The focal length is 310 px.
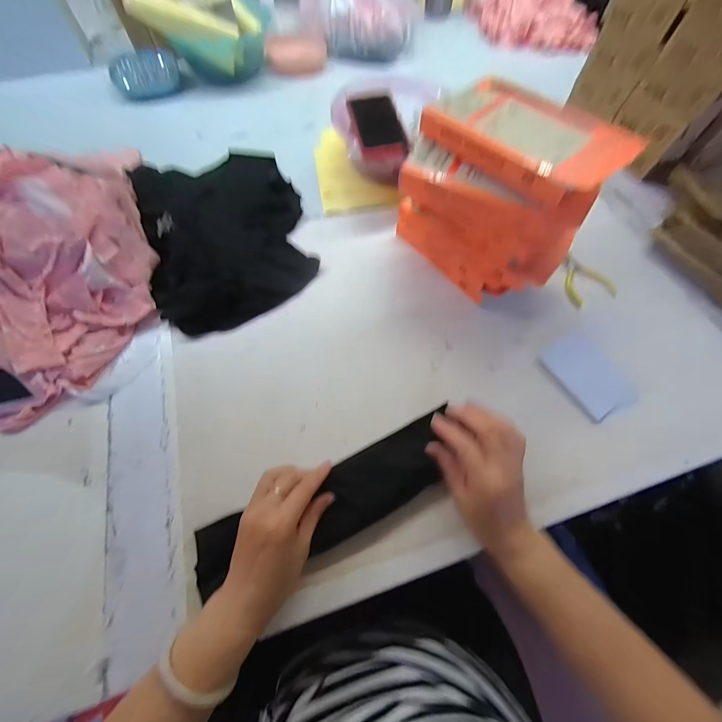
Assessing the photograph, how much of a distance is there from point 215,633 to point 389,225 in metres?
0.572

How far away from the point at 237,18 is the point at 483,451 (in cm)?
102.9

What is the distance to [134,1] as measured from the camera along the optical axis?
589mm

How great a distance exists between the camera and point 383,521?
352 millimetres

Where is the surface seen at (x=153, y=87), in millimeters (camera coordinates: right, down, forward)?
(-473, -624, 709)

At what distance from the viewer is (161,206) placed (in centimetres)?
51.4

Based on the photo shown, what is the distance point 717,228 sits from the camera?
50.5 cm

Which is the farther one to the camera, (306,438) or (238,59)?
(238,59)

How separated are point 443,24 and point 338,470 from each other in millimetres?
1331

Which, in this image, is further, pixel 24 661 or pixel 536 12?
pixel 536 12

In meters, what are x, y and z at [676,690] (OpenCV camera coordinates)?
(0.251, 0.262, 0.247)

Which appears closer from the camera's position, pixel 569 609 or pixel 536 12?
pixel 569 609

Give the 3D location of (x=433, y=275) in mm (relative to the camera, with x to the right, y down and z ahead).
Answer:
(118, -139, 503)

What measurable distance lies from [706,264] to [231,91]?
101.8 centimetres

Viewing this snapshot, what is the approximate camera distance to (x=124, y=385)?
41.4 cm

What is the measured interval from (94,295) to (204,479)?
28.7 cm

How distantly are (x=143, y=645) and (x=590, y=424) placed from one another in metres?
0.560

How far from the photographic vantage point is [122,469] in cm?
37.0

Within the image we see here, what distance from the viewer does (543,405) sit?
1.366 feet

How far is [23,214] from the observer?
0.391 meters

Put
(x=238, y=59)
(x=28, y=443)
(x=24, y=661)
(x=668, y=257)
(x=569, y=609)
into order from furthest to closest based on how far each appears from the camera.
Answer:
(x=238, y=59)
(x=668, y=257)
(x=28, y=443)
(x=24, y=661)
(x=569, y=609)

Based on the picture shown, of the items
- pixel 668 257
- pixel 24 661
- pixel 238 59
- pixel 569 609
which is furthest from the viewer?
pixel 238 59

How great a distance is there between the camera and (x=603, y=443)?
0.402 m
